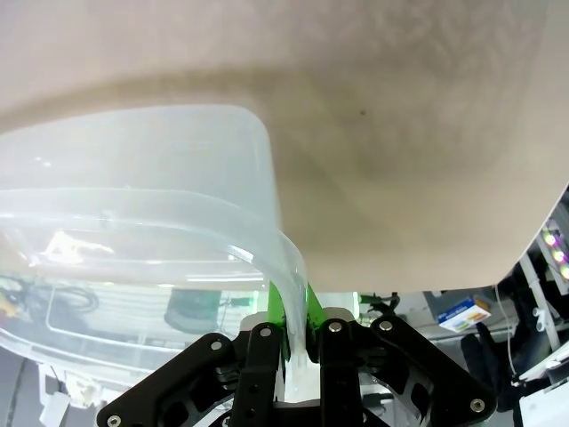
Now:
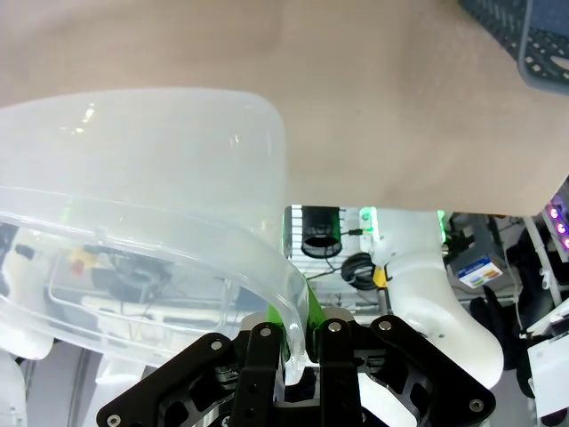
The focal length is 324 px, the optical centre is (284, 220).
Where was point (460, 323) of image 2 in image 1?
out of view
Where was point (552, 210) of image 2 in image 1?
[548, 236]
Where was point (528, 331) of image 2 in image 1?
[521, 378]
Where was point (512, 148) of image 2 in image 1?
[415, 183]
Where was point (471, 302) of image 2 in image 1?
[463, 338]
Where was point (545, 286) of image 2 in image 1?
[540, 328]
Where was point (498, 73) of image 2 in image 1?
[311, 16]
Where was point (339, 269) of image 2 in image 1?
hidden
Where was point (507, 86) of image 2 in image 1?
[351, 44]
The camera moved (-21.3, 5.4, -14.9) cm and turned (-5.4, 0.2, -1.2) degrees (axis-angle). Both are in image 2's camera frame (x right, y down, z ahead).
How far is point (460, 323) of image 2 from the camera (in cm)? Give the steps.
In image 1: out of view, so can't triangulate
Depth by eye ~ 43.1 cm
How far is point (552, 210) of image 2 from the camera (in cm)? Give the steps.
In image 1: (548, 236)
Lens distortion: too large to triangulate
Depth by eye ~ 153.7 cm
